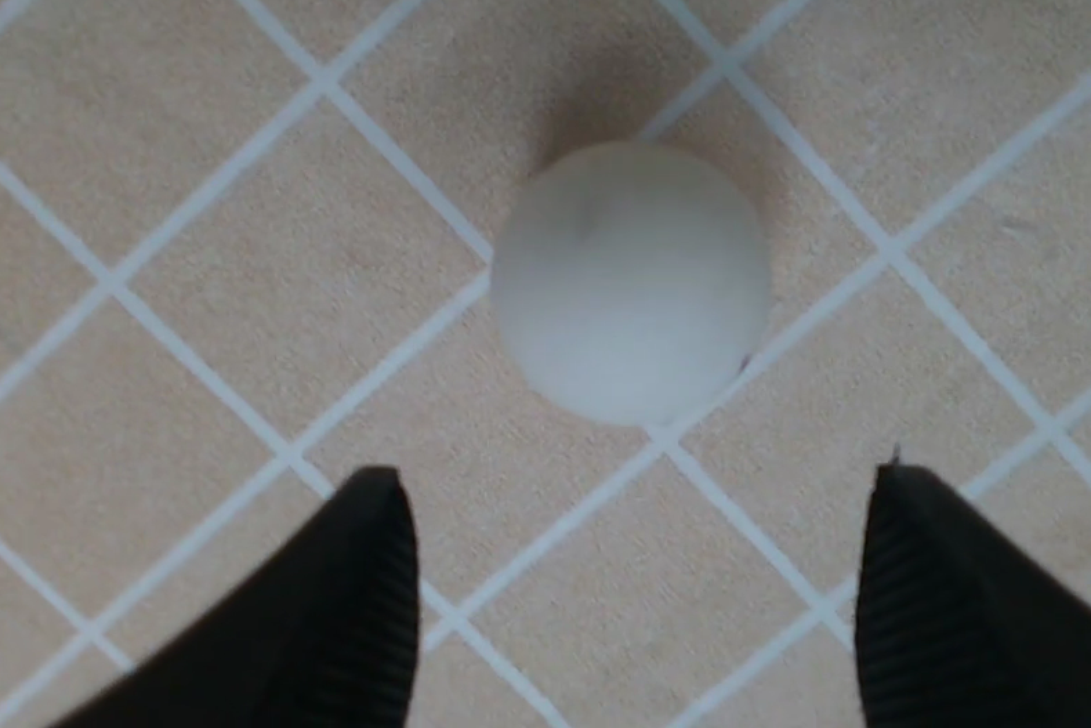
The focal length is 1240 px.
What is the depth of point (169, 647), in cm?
8.4
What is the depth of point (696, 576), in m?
0.204
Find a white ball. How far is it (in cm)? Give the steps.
Location: (633, 263)
Opposite edges: (630, 142), (630, 424)
Size in pixels = 424 - 142 = 282 px
Actual size: about 3.7 cm
Depth = focal length * actual size / size in pixels = 1240 * 3.7 / 282 = 16.3 cm
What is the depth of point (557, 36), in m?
0.185
